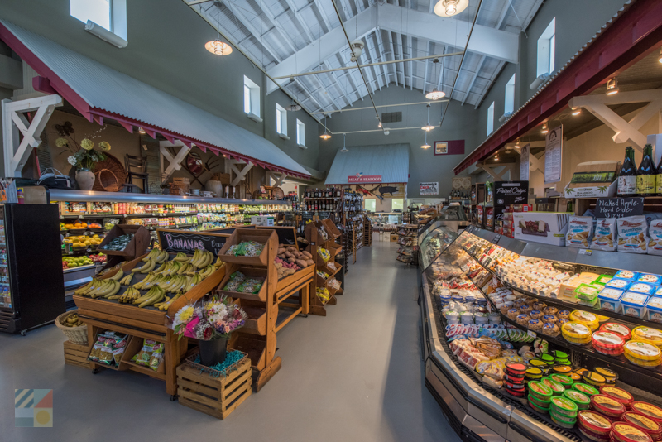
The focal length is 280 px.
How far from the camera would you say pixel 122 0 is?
20.5ft

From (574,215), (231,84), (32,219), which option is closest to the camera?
(574,215)

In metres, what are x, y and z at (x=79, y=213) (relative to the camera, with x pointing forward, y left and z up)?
(4.88, 4.36, 0.14)

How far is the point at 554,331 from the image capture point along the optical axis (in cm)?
186

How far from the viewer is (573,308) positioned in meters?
1.79

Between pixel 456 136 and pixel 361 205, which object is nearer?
pixel 361 205

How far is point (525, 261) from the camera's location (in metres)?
2.63

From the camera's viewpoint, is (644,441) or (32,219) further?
(32,219)

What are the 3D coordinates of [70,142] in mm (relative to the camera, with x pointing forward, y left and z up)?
(5355, 4955, 1489)

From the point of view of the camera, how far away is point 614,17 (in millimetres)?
1890

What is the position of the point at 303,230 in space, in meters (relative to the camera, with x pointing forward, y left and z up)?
(6.19, 0.61, -0.21)

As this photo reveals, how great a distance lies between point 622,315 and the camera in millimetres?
1532

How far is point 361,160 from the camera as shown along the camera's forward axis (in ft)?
55.0

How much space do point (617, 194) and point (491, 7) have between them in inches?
366

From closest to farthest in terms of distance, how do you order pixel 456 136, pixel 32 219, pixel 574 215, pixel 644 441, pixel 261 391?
pixel 644 441 < pixel 574 215 < pixel 261 391 < pixel 32 219 < pixel 456 136

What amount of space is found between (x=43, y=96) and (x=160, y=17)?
4.33m

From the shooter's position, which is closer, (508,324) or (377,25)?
(508,324)

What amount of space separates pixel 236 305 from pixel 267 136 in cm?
1102

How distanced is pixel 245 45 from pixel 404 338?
37.0ft

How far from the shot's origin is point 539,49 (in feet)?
25.0

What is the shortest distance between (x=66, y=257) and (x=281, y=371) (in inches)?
179

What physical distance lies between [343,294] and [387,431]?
3362 millimetres

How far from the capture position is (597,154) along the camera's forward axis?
523cm
